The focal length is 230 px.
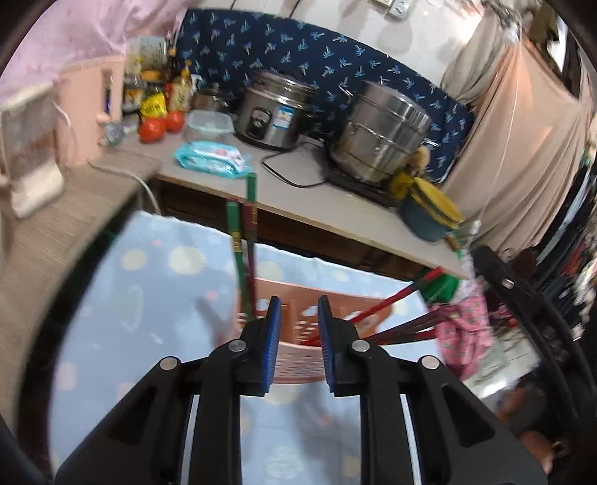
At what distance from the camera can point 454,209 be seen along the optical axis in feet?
2.35

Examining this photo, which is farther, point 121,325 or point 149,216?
point 149,216

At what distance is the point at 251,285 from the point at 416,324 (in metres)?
0.15

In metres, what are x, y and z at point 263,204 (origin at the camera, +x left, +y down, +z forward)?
(0.081, -0.087, 0.520)

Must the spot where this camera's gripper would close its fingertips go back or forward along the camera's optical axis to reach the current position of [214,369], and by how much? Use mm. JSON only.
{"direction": "back", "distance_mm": 68}

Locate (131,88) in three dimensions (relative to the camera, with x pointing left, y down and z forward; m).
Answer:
(0.567, -0.519, 0.482)

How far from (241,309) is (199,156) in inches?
17.79

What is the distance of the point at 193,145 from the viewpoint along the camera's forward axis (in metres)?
0.52

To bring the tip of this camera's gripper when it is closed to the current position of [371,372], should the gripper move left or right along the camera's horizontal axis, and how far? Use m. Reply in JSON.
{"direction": "right", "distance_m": 0.023}

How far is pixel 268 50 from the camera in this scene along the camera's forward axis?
27.73 inches

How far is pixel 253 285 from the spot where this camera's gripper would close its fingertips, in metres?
0.08

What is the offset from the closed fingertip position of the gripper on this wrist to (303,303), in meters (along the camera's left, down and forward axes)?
(-0.005, 0.034, 0.119)

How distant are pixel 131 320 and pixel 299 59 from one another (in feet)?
3.34

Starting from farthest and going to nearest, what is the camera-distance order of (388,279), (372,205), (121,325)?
(372,205)
(388,279)
(121,325)

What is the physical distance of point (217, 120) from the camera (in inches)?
25.05

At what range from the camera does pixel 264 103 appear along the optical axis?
0.63m

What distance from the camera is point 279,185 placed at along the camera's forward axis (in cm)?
60.6

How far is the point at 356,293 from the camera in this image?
0.46 metres

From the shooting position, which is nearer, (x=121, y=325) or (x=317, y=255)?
(x=121, y=325)

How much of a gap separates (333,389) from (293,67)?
3.426 ft

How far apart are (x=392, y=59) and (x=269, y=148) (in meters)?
0.68

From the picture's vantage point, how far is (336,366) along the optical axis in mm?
70

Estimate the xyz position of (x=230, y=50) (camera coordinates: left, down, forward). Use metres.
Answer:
(0.295, -0.830, 0.700)

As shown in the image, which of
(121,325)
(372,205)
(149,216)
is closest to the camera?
(121,325)

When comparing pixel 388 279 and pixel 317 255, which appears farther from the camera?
pixel 317 255

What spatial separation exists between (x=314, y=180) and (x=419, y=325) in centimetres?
60.6

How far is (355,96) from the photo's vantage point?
2.030ft
